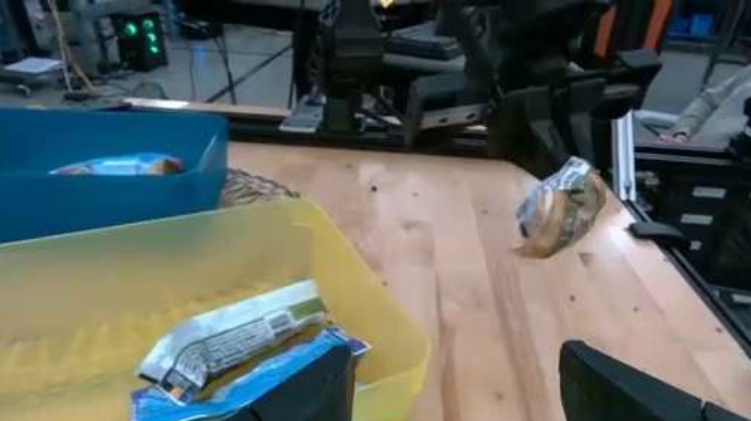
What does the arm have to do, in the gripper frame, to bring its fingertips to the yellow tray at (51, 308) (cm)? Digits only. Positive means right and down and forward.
-24.4, 7.3, 18.8
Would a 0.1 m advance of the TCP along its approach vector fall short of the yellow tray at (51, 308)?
yes
